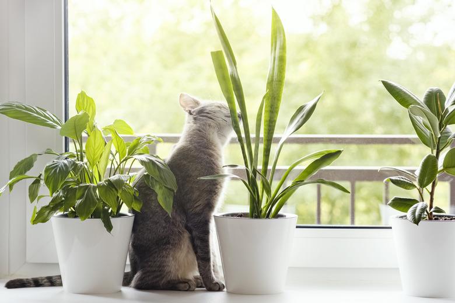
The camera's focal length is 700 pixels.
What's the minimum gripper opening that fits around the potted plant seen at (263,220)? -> 0.26 m
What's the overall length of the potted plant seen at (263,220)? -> 0.50 m
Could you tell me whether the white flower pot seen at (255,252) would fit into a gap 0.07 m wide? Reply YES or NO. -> NO
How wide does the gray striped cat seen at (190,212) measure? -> 0.16 m
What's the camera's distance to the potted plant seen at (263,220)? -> 1.22 m
